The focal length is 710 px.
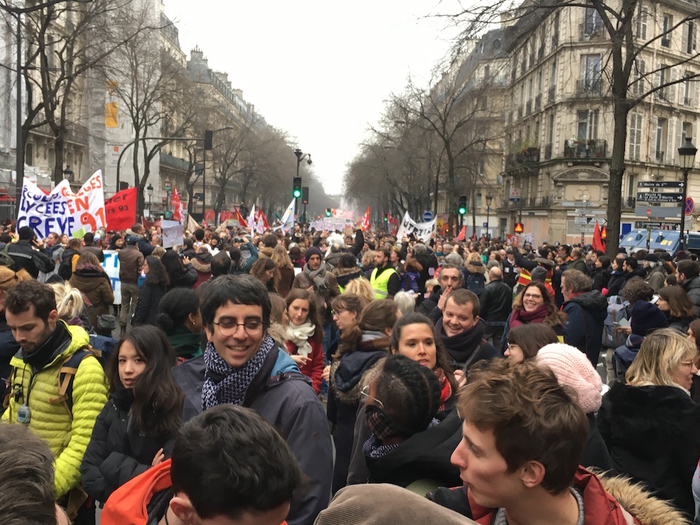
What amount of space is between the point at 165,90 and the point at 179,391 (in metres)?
36.2

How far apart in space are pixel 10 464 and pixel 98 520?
4.35 metres

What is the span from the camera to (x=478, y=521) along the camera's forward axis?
2.00 metres

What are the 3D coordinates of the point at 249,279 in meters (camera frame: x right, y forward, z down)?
(-0.45, 3.20, 0.08)

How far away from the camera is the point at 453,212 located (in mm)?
36875

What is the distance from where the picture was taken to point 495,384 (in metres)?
1.97

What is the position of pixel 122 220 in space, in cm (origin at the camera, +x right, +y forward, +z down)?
(-542, 1686, -100)

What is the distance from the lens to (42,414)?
3676 millimetres

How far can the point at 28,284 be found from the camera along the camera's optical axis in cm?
386

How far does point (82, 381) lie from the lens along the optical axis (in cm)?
367

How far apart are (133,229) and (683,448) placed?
13758 millimetres

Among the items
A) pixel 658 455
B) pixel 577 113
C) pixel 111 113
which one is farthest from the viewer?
pixel 577 113

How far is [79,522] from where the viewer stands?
12.4 ft

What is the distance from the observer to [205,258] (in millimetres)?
10016

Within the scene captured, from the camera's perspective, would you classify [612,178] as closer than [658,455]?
No

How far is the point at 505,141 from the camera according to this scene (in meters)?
56.7

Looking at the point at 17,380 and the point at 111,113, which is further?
the point at 111,113

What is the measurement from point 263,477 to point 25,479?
689 millimetres

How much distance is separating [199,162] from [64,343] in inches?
2442

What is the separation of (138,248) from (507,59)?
8.09m

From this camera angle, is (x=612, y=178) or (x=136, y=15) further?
(x=136, y=15)

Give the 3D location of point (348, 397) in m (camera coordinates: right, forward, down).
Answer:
(-0.01, 3.81, 0.73)

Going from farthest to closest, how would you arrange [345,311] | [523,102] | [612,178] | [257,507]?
[523,102] > [612,178] > [345,311] > [257,507]
